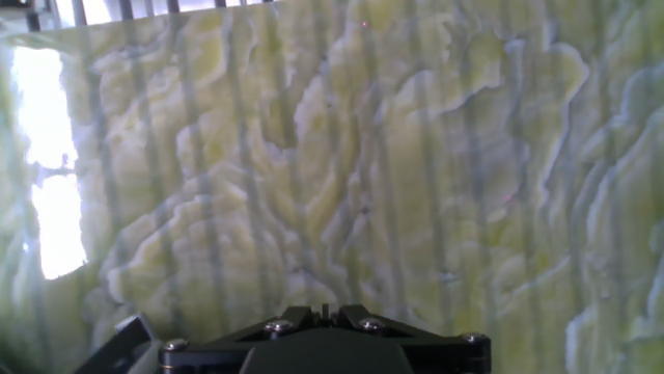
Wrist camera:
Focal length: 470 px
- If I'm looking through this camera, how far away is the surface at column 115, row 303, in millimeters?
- It's 415 mm away.
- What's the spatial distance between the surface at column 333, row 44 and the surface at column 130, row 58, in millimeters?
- Best guess: 174 mm.
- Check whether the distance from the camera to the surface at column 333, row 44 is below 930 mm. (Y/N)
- Y
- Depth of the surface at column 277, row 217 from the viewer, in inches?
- The camera is 16.3 in from the surface at column 277, row 217.
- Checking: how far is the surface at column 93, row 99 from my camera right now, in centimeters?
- The surface at column 93, row 99 sits about 40.3 cm away.
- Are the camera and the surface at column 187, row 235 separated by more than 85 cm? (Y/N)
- N
